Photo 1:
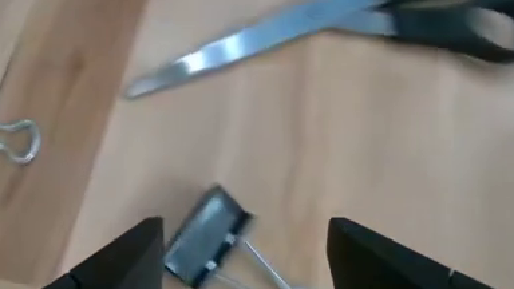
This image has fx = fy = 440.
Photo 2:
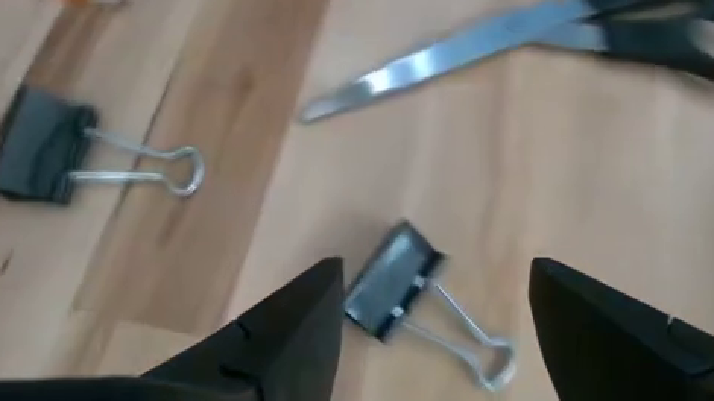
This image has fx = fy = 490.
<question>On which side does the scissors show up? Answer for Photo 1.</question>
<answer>Right</answer>
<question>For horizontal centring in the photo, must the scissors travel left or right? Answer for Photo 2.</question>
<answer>Left</answer>
